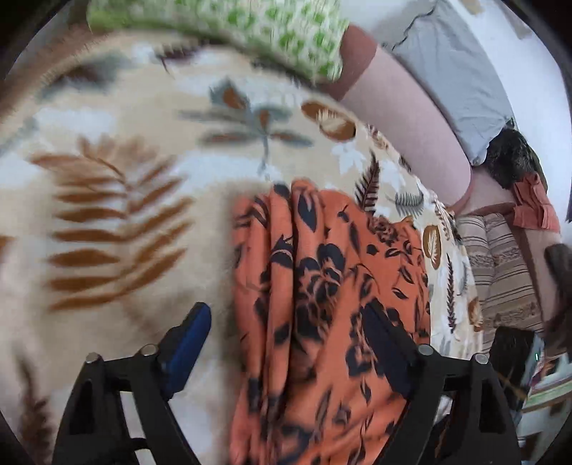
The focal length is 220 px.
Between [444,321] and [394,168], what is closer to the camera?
[444,321]

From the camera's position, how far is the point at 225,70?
23.7cm

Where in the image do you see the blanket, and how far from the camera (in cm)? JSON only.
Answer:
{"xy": [107, 215], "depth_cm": 11.6}

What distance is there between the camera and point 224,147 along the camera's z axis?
0.197m

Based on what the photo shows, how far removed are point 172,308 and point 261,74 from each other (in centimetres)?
35.9

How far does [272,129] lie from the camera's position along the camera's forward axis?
0.250 metres

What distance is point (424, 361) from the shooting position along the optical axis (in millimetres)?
62

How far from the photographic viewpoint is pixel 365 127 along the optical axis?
463 millimetres

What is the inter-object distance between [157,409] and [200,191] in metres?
0.159

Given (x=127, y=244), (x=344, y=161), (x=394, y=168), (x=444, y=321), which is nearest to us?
(x=127, y=244)

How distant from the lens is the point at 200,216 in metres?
0.160

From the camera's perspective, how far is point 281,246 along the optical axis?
0.465 ft

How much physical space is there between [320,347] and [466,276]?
78.1 centimetres

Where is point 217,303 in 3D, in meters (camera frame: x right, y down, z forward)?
(-0.047, 0.040, 0.144)

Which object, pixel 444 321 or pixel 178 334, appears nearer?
pixel 178 334

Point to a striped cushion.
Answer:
(501, 265)

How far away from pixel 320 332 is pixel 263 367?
4.2cm

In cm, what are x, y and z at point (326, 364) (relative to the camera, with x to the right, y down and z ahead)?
(2.6, 7.3, 12.1)

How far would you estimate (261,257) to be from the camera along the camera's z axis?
14.2 centimetres
